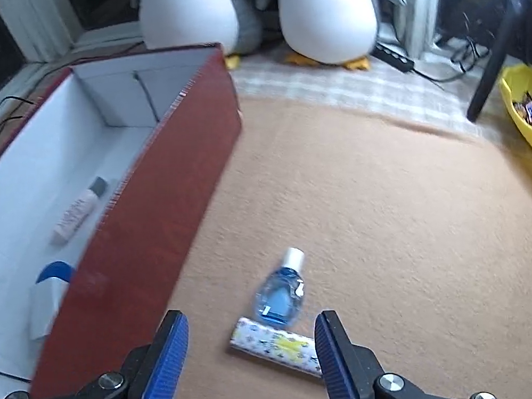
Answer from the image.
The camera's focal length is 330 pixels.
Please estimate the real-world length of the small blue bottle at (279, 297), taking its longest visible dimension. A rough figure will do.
Approximately 2 inches.
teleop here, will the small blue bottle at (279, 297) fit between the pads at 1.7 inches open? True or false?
True.
